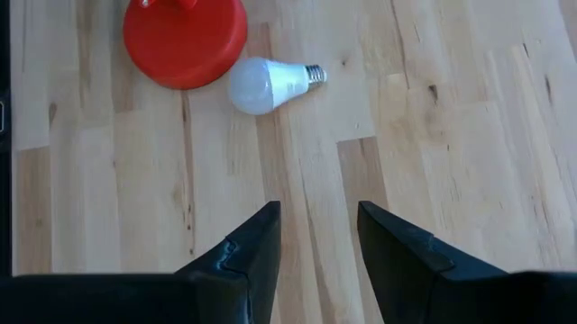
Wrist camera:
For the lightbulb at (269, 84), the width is 5 cm.
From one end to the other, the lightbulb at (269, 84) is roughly 9 cm.
